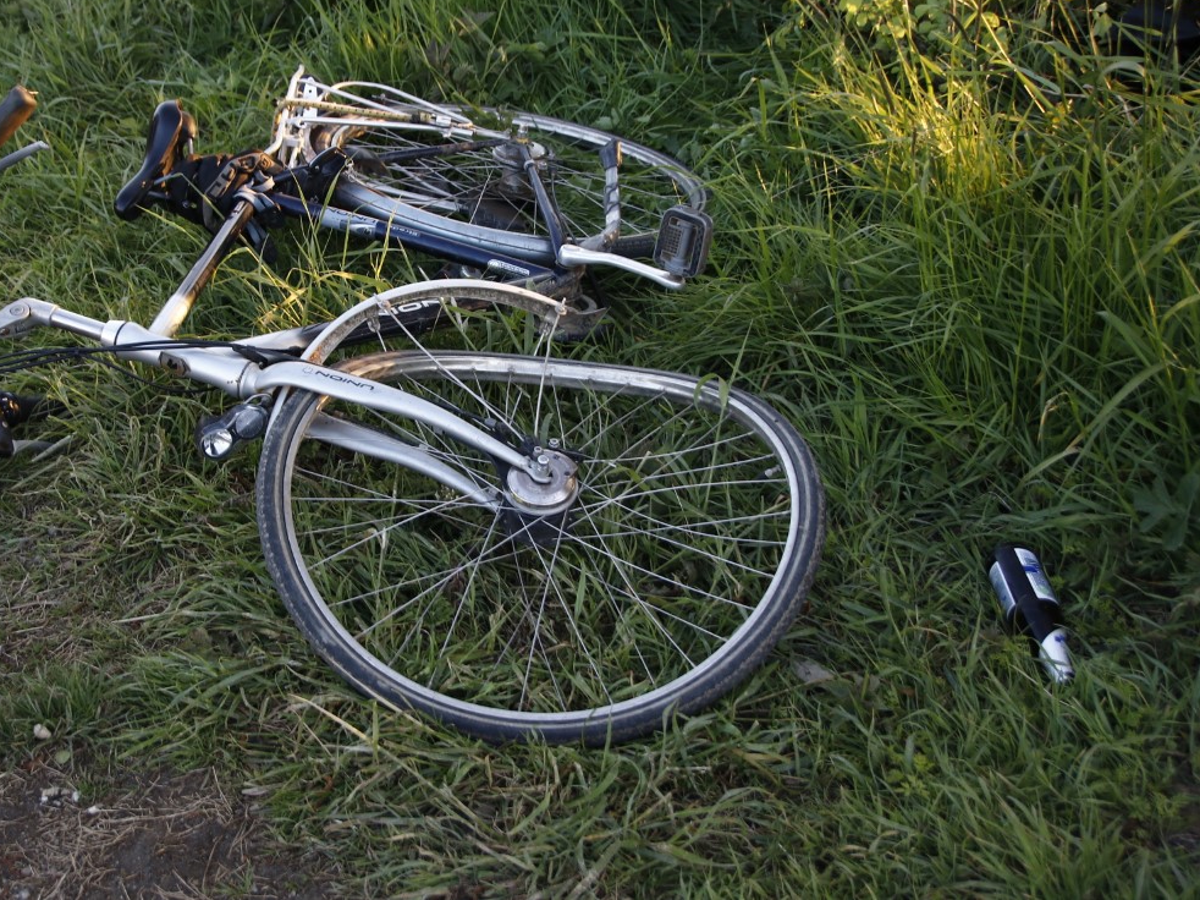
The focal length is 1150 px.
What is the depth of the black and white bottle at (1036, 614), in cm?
257.0
